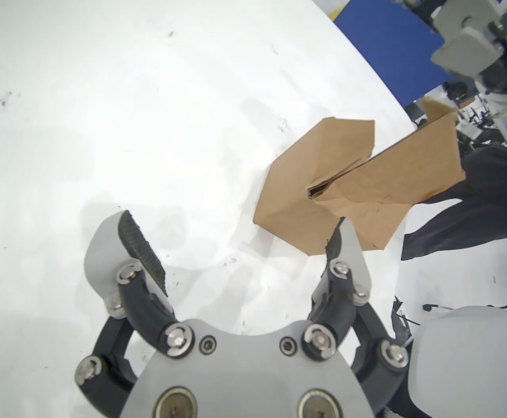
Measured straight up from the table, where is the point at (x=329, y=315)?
113 millimetres
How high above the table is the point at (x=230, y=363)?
108 millimetres
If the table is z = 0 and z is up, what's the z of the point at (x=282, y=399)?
118 millimetres
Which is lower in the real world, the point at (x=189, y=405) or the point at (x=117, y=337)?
the point at (x=117, y=337)
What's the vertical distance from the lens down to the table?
165 millimetres
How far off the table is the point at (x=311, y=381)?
120 millimetres
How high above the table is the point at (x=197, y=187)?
0 millimetres
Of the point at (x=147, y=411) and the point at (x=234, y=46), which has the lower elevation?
the point at (x=234, y=46)
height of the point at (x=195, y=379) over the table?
106 millimetres
